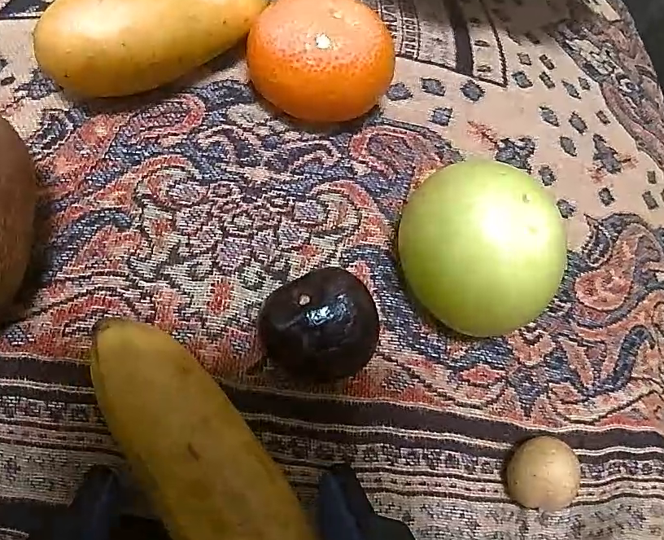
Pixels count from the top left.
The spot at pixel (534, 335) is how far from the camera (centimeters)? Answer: 16.5 cm
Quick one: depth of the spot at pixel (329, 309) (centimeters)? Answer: 12.4 cm
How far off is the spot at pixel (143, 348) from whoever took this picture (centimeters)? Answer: 10.8 cm
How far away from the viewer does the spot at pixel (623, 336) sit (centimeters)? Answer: 17.8 cm
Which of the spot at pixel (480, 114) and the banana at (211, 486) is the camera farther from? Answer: The spot at pixel (480, 114)
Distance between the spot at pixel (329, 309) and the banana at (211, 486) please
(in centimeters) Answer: 5.1 cm
